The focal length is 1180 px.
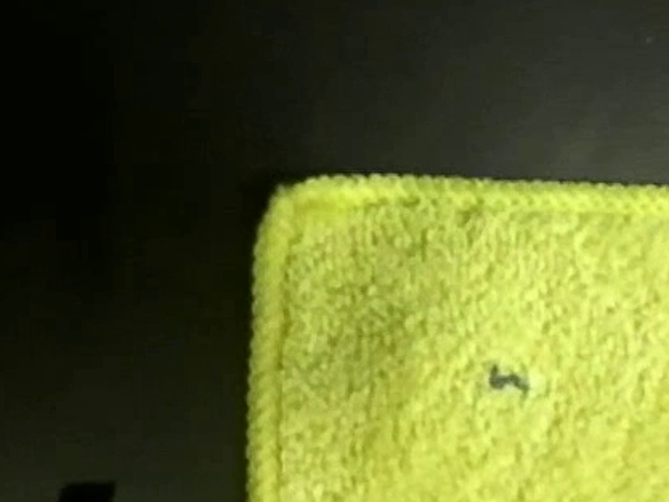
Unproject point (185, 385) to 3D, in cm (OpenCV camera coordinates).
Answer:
(-2.6, 2.3, 20.2)

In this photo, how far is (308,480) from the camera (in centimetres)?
20.8

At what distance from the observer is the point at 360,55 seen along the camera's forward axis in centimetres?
20.2

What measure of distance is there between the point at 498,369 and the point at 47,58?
0.095 meters

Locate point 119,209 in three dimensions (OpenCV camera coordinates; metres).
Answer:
(-0.036, -0.007, 0.195)

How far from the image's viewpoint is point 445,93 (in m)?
0.207

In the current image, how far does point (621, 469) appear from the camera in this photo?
22.2cm

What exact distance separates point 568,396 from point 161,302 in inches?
3.02

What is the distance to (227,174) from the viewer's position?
0.653ft

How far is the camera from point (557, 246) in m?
0.214

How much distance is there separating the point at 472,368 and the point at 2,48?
0.318ft

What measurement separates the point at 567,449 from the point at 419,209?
5.4cm

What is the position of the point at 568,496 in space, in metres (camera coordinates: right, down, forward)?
(0.043, 0.046, 0.220)

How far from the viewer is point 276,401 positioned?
8.07 inches

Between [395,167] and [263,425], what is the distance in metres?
0.050

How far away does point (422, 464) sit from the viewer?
0.212 metres

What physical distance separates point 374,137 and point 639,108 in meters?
0.048

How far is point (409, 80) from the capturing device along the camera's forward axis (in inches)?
8.06
